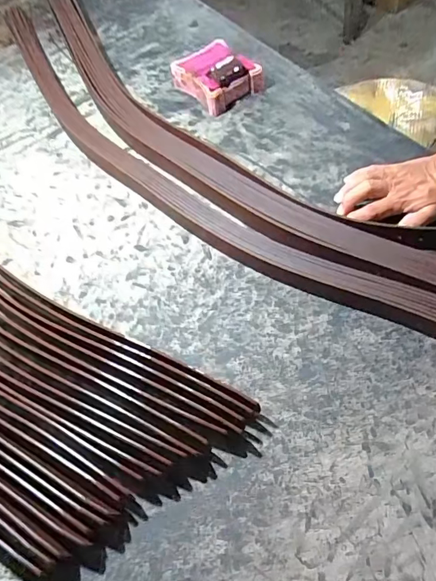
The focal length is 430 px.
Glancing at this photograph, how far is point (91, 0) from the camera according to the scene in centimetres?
101.4

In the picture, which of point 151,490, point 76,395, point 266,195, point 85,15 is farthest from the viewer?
point 85,15

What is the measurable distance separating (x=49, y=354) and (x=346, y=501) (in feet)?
1.16

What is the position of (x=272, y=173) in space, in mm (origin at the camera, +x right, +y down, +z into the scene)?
(88, -153, 664)

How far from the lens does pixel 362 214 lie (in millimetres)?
564

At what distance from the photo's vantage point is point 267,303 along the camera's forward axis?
0.53m

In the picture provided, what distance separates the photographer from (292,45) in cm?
217.6

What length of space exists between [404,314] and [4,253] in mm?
527

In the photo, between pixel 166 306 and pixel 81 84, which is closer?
pixel 166 306

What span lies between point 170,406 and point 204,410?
0.120 feet

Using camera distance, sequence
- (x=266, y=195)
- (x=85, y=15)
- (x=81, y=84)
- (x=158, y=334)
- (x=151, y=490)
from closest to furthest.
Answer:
(x=151, y=490)
(x=158, y=334)
(x=266, y=195)
(x=81, y=84)
(x=85, y=15)

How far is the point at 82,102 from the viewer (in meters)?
0.83

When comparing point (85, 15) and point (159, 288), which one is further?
point (85, 15)

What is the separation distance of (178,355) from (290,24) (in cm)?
225.8

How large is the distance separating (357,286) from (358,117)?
33.7cm

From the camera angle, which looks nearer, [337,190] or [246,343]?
[246,343]

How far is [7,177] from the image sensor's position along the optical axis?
0.74 meters

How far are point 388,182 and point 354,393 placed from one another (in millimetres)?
287

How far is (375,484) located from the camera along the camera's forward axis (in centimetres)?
36.8

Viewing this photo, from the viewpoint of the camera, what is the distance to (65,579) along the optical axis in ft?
1.19

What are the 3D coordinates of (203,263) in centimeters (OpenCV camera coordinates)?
(-1.2, -2.2, 58.1)

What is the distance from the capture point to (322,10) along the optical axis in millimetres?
2472

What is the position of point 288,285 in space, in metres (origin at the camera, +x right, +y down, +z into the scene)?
(0.092, 0.003, 0.532)
